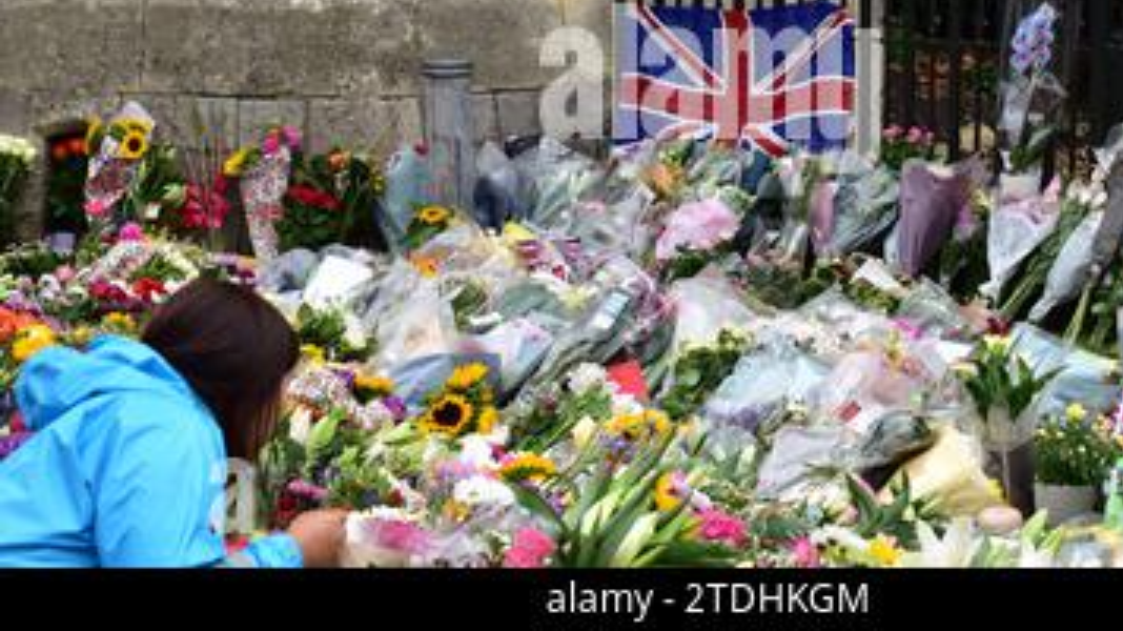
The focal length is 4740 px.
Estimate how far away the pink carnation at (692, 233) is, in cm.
1322.3
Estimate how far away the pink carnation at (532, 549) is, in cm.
707.4
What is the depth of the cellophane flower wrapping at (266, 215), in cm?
1557.0
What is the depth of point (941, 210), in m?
12.867
